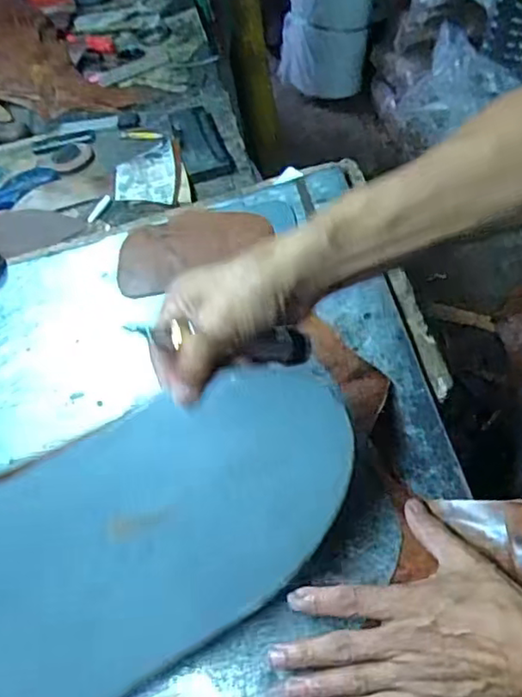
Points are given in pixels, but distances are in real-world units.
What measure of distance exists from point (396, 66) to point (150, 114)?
1.446 metres

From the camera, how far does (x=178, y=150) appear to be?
80.8 cm

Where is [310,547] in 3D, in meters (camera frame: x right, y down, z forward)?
(0.035, 0.131, 0.423)

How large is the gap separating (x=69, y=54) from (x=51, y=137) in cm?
20.5

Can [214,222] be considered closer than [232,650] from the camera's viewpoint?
No

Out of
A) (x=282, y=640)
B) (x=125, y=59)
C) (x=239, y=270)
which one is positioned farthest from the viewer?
(x=125, y=59)

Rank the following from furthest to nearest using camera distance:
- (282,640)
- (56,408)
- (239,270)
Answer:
(56,408) > (282,640) > (239,270)

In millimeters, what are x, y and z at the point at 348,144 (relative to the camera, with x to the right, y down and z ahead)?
(306, -687, 2122)

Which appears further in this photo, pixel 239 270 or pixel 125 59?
pixel 125 59

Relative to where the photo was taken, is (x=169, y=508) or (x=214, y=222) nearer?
(x=169, y=508)

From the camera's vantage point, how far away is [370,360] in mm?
553

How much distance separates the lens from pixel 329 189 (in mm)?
679

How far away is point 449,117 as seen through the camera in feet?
5.764

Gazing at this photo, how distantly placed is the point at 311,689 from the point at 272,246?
28.4 centimetres

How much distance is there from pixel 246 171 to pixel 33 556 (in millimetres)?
511

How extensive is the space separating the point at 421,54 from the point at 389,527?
6.020ft

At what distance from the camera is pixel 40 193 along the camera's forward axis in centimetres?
80.5

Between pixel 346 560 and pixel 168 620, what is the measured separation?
13.0 centimetres

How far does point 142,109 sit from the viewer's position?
0.909m

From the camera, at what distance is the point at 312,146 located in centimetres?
207.9

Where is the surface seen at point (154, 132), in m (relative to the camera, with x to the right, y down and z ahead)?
(-0.135, -0.286, 0.852)

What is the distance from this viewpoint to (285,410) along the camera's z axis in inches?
17.02

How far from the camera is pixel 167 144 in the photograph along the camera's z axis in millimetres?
811
